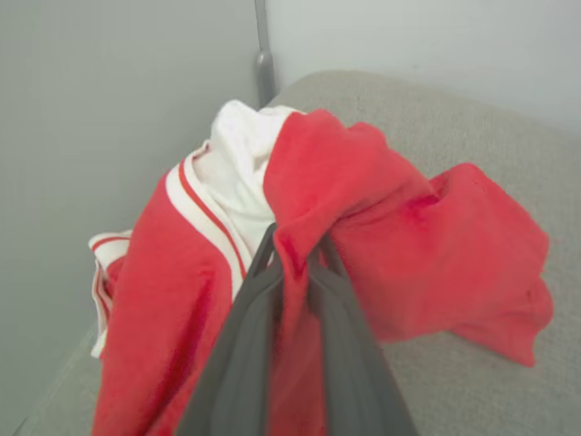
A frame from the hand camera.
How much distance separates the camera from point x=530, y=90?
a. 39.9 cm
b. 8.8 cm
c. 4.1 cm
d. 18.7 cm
a.
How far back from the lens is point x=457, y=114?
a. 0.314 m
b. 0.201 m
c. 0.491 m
a.
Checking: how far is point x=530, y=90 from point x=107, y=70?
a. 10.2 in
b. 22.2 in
b.
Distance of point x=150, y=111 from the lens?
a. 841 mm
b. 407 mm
b.
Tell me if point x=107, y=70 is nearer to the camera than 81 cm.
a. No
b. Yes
b.
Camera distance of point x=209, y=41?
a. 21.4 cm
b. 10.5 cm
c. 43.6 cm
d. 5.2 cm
c.
